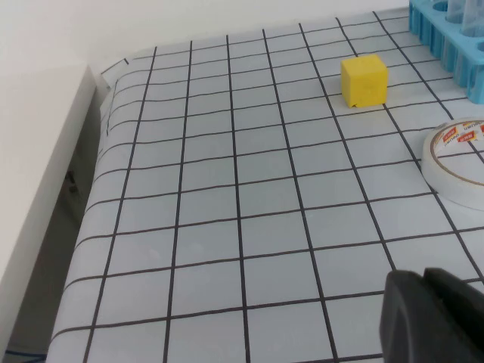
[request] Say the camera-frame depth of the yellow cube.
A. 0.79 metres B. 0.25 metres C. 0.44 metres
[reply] C. 0.44 metres
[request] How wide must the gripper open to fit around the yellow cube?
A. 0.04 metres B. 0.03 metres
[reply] A. 0.04 metres
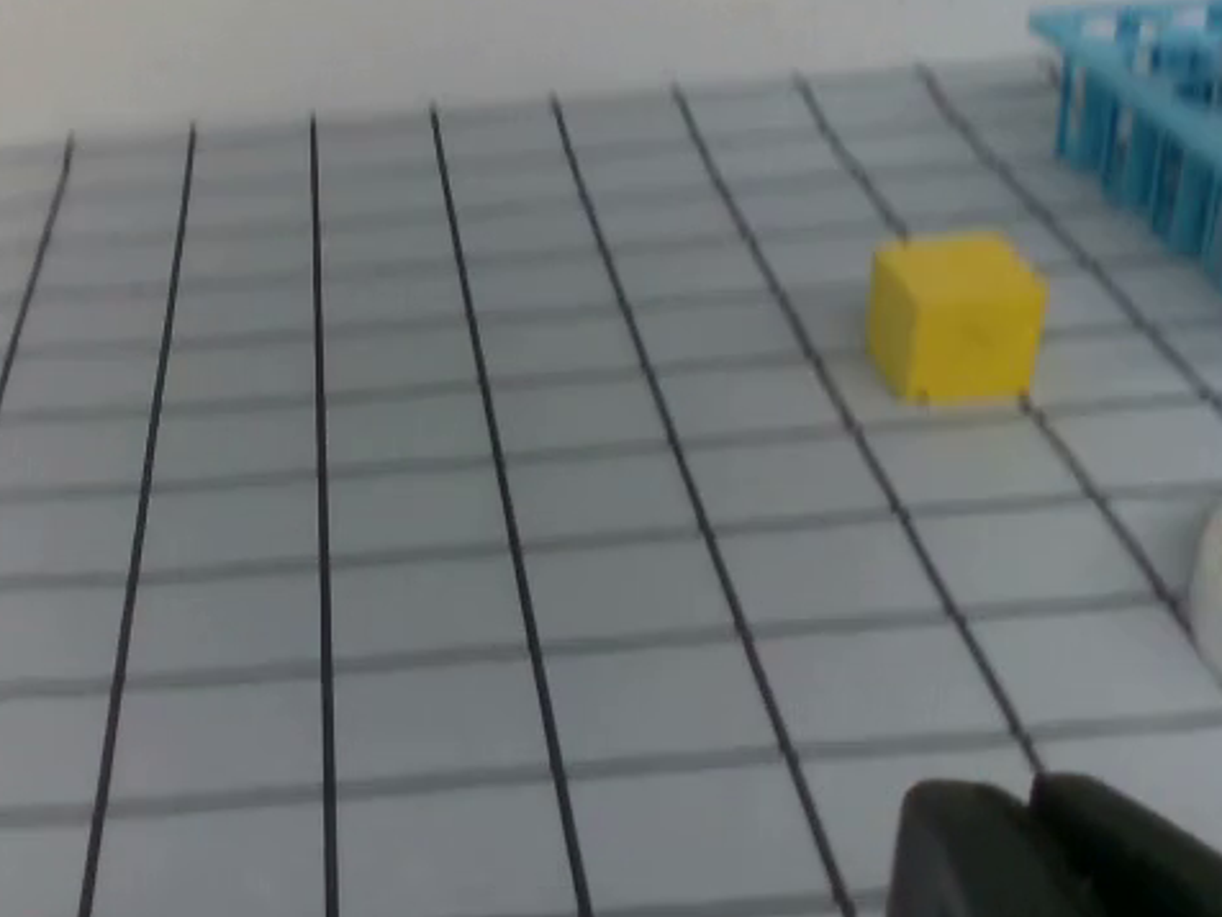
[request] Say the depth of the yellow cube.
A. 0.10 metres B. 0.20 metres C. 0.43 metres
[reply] C. 0.43 metres
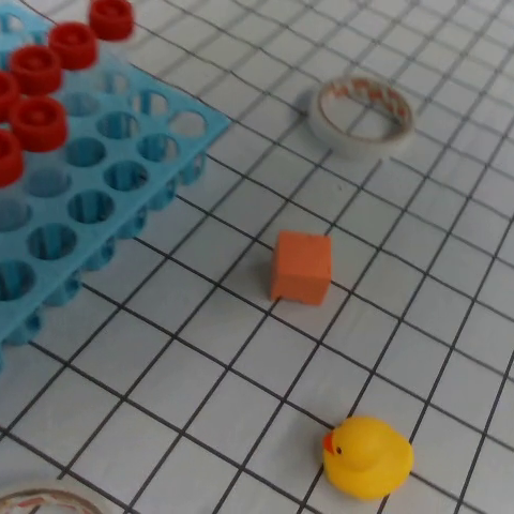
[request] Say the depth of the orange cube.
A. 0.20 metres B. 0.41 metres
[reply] B. 0.41 metres
